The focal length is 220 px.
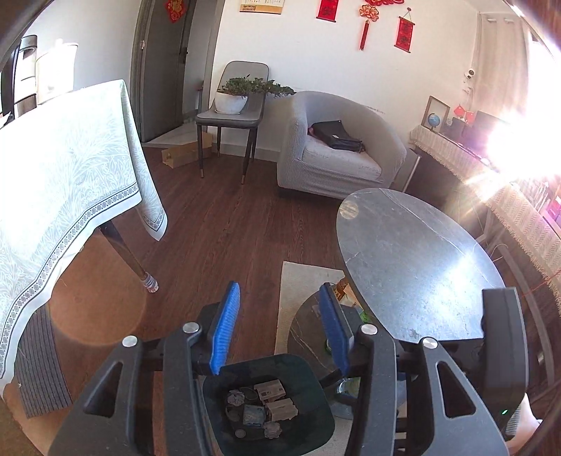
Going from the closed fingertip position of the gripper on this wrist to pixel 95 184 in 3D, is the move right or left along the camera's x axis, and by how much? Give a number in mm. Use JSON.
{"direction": "left", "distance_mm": 358}

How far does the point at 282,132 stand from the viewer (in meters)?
1.590

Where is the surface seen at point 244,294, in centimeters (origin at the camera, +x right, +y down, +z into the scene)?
(-13.0, 23.7, 79.8)

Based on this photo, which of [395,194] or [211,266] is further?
[211,266]

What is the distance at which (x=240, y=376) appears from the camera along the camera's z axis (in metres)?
0.463

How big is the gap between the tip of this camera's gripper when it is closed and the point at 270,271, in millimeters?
786

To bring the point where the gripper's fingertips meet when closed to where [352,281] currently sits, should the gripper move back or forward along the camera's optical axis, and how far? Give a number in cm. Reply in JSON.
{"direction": "forward", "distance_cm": 12.5}

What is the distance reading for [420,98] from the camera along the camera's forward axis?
1225 mm

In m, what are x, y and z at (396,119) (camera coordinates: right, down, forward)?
(0.969, -0.932, 1.399)

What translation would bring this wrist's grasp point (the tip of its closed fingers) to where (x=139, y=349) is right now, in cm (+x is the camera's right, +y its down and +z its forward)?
(-5.5, 1.2, -6.7)

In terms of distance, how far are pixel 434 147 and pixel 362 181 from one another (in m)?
0.735

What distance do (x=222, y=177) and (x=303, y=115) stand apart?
72.4 cm

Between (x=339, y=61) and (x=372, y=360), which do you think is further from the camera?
(x=339, y=61)

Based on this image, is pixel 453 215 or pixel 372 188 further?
pixel 453 215

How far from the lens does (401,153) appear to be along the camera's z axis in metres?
1.012

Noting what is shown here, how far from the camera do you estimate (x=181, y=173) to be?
1.416m

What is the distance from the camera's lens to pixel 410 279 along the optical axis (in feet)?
0.886

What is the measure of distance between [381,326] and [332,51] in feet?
5.674

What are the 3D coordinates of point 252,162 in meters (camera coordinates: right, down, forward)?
(-0.212, -0.576, 1.703)

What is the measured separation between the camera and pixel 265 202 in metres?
1.286

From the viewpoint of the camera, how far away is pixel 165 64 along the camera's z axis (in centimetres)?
155.4

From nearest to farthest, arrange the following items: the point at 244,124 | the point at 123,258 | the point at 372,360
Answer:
the point at 372,360 → the point at 123,258 → the point at 244,124

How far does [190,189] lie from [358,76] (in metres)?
1.482

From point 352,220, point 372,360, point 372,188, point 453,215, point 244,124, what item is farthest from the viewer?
point 453,215

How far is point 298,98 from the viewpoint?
44.65 inches

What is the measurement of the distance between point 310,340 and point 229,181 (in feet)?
3.785

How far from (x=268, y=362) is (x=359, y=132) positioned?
145.4cm
